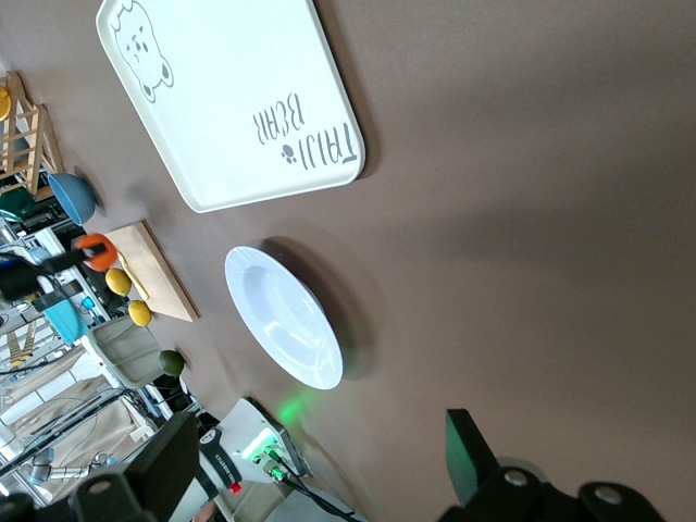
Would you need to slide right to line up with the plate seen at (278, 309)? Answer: nope
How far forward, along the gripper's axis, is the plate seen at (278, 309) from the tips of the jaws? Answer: 431 mm
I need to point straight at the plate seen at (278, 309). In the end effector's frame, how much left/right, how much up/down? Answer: 87 mm left / 57 mm down
